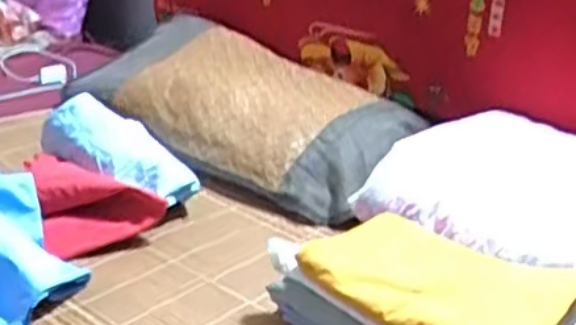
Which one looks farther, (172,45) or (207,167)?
(172,45)

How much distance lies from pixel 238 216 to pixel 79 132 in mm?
252

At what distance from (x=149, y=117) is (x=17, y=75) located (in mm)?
403

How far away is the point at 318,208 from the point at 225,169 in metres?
0.165

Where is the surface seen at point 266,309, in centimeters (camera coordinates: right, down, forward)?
(-2.4, 16.4, 86.1)

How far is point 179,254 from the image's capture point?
977 millimetres

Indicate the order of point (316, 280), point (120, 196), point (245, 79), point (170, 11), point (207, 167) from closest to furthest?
point (316, 280), point (120, 196), point (207, 167), point (245, 79), point (170, 11)

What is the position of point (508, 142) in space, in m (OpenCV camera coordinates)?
(0.321, -0.029, 1.114)

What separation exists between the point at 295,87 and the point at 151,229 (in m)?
0.416

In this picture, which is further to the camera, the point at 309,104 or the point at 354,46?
the point at 354,46

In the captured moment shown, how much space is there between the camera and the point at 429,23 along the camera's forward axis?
127.5 cm

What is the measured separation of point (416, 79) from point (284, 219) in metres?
0.404

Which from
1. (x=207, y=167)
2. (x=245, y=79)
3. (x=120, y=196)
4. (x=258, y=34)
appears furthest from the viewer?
(x=258, y=34)

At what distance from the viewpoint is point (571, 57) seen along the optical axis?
118.6 cm

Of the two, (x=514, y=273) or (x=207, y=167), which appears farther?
(x=207, y=167)

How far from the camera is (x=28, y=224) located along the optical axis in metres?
0.946

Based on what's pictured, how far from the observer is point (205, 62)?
1374 mm

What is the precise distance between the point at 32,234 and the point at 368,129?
1.681 ft

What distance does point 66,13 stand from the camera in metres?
1.824

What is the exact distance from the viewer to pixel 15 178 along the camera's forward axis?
0.983 metres

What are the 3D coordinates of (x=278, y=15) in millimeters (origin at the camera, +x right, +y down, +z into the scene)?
(-19, -282, 1480)

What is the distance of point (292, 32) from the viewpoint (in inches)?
58.03

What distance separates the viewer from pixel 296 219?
108.6 centimetres
